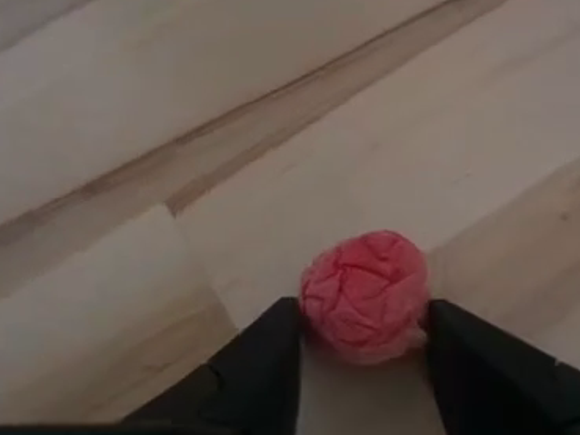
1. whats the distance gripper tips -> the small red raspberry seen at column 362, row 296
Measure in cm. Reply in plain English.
The gap between the jaw tips and the small red raspberry seen at column 362, row 296 is about 1.2cm.
